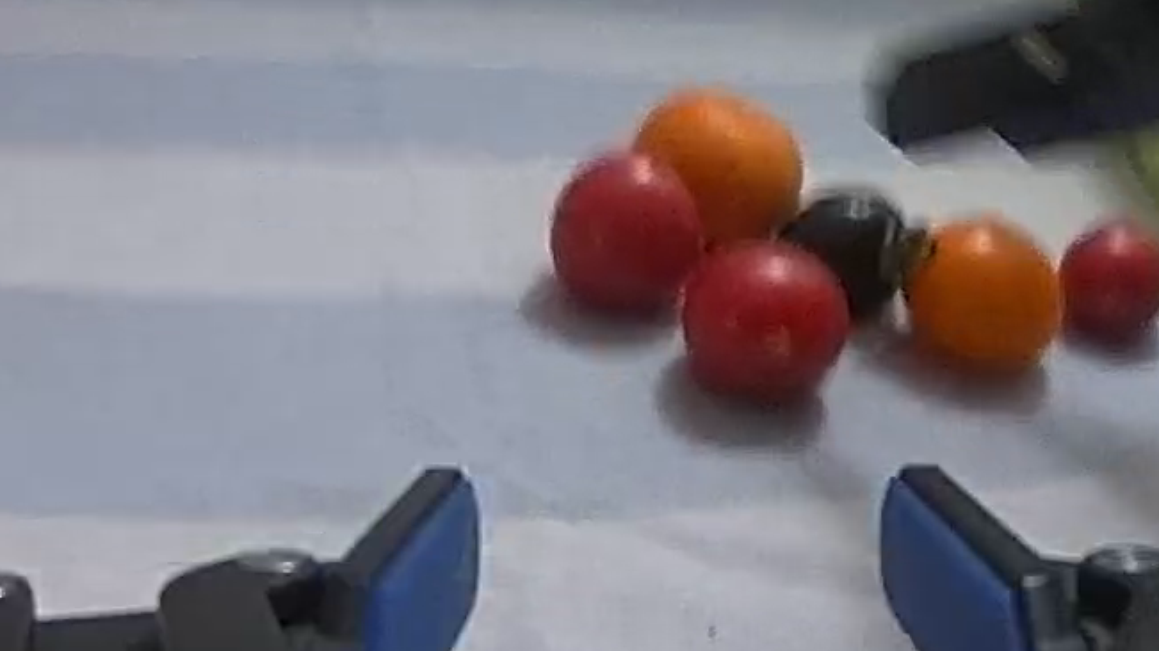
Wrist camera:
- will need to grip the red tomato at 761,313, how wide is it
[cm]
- about 3cm
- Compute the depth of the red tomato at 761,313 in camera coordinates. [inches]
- about 9in
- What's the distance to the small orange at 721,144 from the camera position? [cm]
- about 27cm
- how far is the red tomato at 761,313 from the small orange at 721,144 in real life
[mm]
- about 54mm
